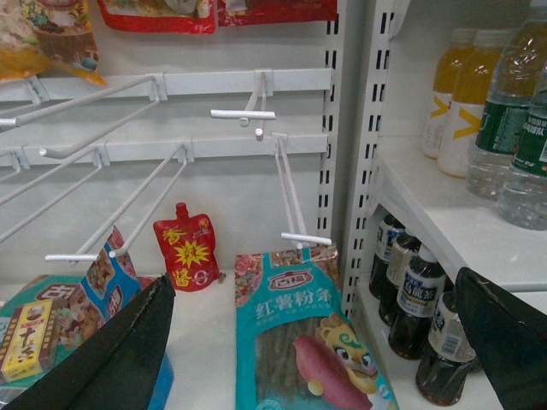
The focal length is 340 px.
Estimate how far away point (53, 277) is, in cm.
59.7
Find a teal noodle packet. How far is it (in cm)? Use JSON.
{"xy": [302, 359], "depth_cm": 45.0}
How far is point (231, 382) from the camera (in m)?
0.473
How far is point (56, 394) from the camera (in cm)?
5.9
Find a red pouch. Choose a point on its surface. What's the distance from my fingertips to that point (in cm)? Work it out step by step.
Where the fingertips would meet: at (310, 291), depth: about 10.0 cm
Red pouch: at (186, 241), depth: about 59.8 cm
Ahead = object depth - fingertip depth = 59.8 - 10.0 = 49.8 cm
Right of the fingertips: about -17.2 cm
Down from the fingertips: about 2.5 cm
Distance = sqrt(ahead^2 + right^2 + down^2) = sqrt(49.8^2 + (-17.2)^2 + 2.5^2) = 52.7 cm
